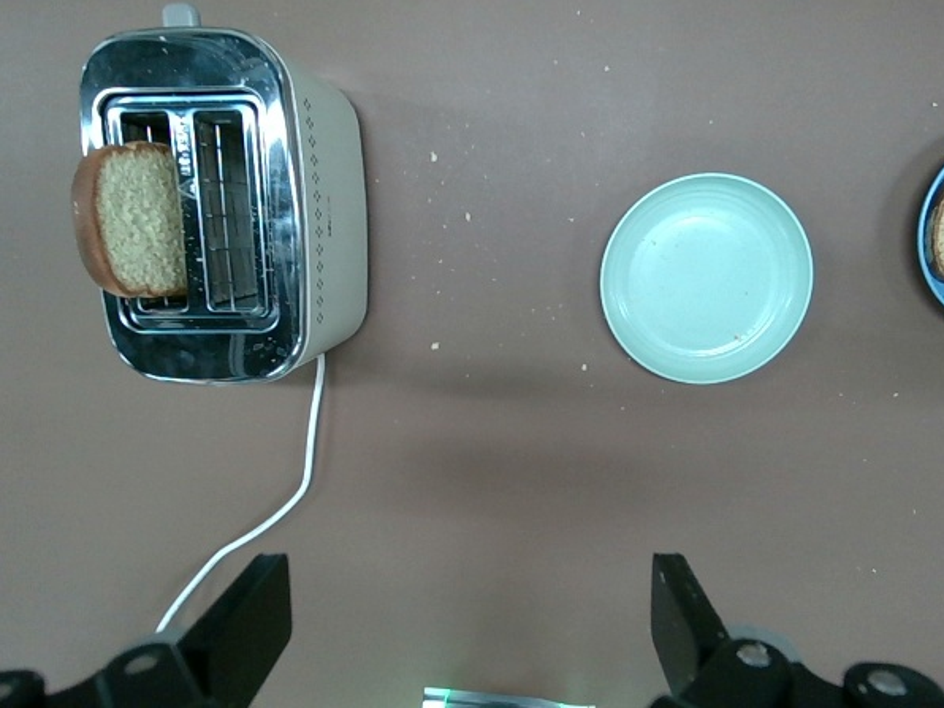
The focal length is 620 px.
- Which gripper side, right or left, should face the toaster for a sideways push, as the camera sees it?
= left
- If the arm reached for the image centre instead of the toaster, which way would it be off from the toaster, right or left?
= right
